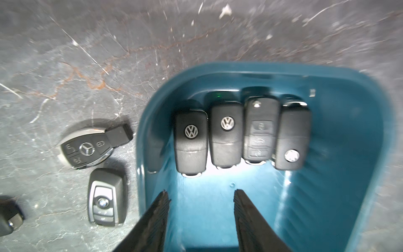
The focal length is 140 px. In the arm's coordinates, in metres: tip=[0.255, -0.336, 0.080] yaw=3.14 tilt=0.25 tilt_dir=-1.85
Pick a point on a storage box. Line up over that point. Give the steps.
Storage box: at (340, 166)
Spot straight below the gripper: (197, 163)
Gap right in the image ≈ 0.118 m
Gap up in the image ≈ 0.009 m, after correcting for the viewing angle (in raw pixels, the point is below the landing spot)
Image right, in the arm's axes = (cos(yaw), sin(yaw)) = (cos(3.14), sin(3.14)) = (-1.000, 0.002)
Image up, in the arm's axes = (-sin(yaw), cos(yaw)) = (-0.002, -1.000)
Move = gap right × image right + gap up × image up = 0.118 × (-1.000, 0.002) + 0.009 × (-0.002, -1.000) = (-0.118, -0.009) m
Target = tip + move = (0.255, -0.336) + (-0.118, -0.009) = (0.137, -0.345) m
Length of the move = √((-0.118)² + (-0.009)²) = 0.118 m
Lined up before the move (within 0.02 m)? 0.118 ≥ 0.02, so no
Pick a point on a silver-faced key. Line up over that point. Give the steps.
Silver-faced key: at (106, 197)
Spot straight below the gripper: (197, 163)
Gap right in the image ≈ -0.095 m
Gap up in the image ≈ -0.036 m
Image right, in the arm's axes = (cos(yaw), sin(yaw)) = (cos(3.14), sin(3.14)) = (-1.000, 0.002)
Image up, in the arm's axes = (-sin(yaw), cos(yaw)) = (-0.002, -1.000)
Move = gap right × image right + gap up × image up = -0.095 × (-1.000, 0.002) + (-0.036) × (-0.002, -1.000) = (0.095, 0.036) m
Target = tip + move = (0.255, -0.336) + (0.095, 0.036) = (0.350, -0.300) m
Length of the move = √(0.095² + 0.036²) = 0.102 m
Lined up before the move (within 0.02 m)? 0.102 ≥ 0.02, so no
